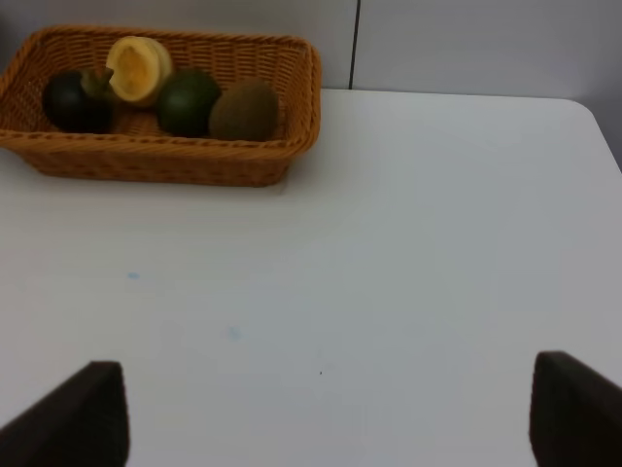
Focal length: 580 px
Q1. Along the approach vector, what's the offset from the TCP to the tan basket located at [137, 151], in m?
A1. Approx. 0.373 metres.

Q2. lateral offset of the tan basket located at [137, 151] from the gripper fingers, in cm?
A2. Close to 14.5 centimetres left.

